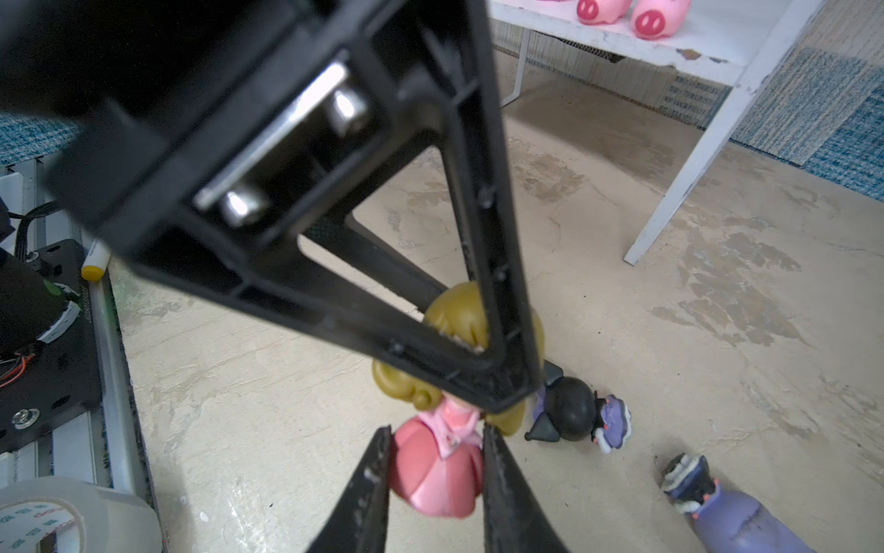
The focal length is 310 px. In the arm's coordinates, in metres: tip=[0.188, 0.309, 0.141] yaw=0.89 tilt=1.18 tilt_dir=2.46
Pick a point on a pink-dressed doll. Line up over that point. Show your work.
Pink-dressed doll: pixel (442, 478)
Going straight down, the gripper lands at: (433, 450)
Gap right in the image ≈ 0.003 m
Gap up in the image ≈ -0.010 m
Image right, in the arm's axes = (cos(yaw), sin(yaw)) = (cos(0.89), sin(0.89)) = (0.629, 0.777)
Image up, in the arm's axes = (-sin(yaw), cos(yaw)) = (-0.777, 0.629)
Move = gap right × image right + gap up × image up = 0.003 × (0.629, 0.777) + (-0.010) × (-0.777, 0.629) = (0.010, -0.004) m
Target = tip + move = (0.188, 0.309) + (0.010, -0.004) = (0.198, 0.305) m
Distance to move = √(0.010² + (-0.004)²) = 0.011 m
Lined up already (within 0.02 m)? 0.011 < 0.02, so yes
